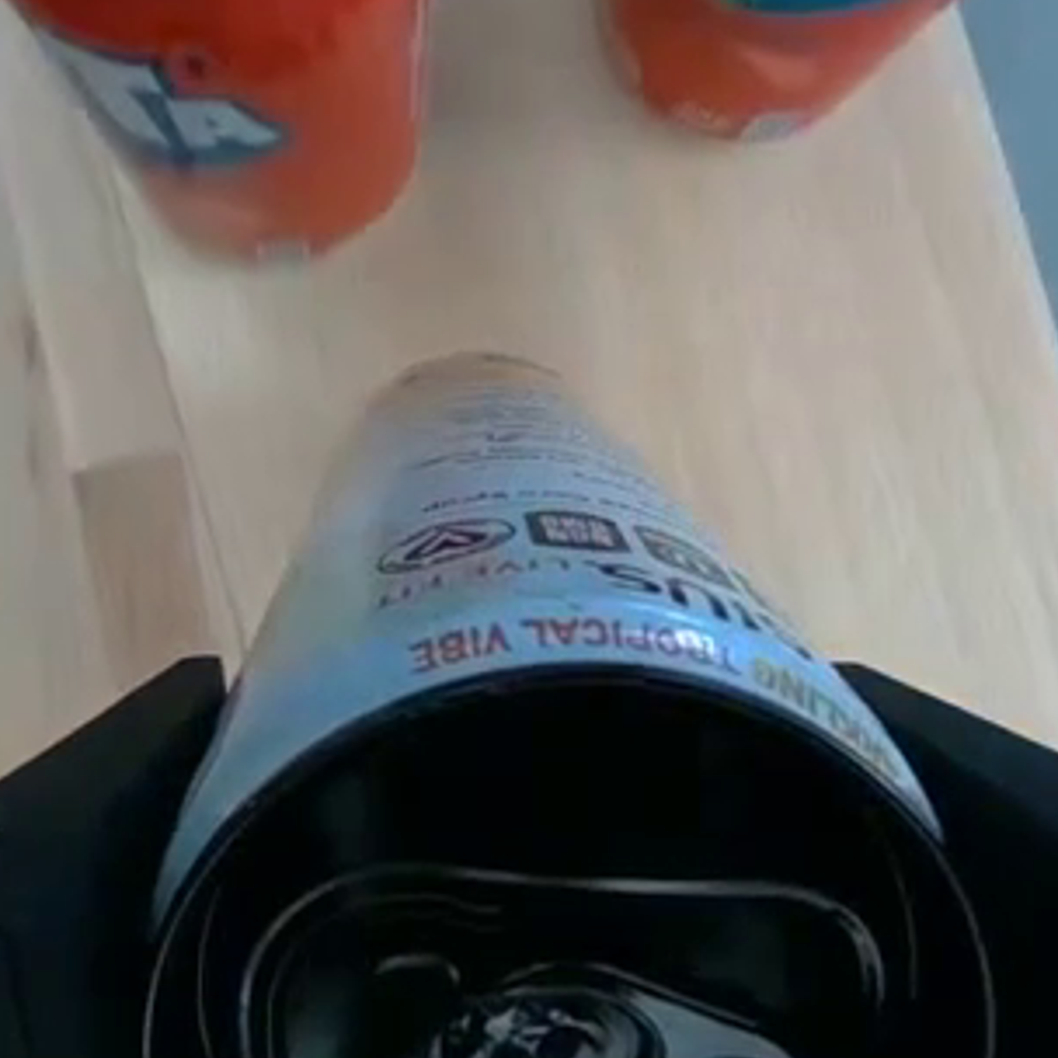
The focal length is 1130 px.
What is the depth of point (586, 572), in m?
0.079
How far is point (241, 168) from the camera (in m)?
0.176
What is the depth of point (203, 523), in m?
0.387
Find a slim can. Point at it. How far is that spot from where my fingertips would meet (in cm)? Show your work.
Where the fingertips would meet: at (549, 703), depth ≈ 10.9 cm
Slim can: at (555, 906), depth ≈ 7.0 cm
Forward = object depth − fingertip depth = 7.0 − 10.9 = -3.9 cm
Right of the fingertips ≈ -0.3 cm
Down from the fingertips ≈ 0.6 cm
Total distance = √(forward² + right² + down²) = √((-3.9)² + (-0.3)² + 0.6²) = 4.0 cm
